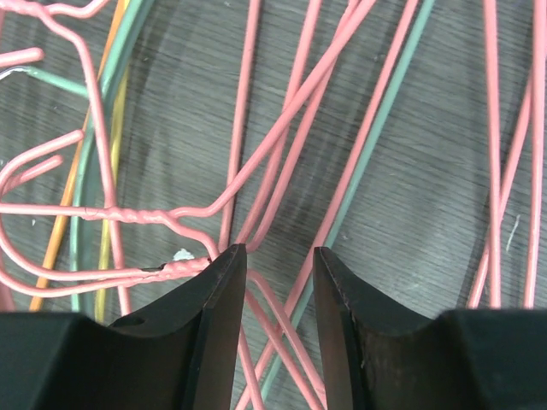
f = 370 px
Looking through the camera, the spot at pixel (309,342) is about 17.9 cm away.
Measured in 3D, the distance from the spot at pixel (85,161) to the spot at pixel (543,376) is 19.3 cm.
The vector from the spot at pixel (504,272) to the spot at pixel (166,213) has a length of 15.8 cm.
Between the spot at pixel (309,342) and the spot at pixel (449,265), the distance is 7.6 cm.
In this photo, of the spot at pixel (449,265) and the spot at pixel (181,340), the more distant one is the spot at pixel (449,265).
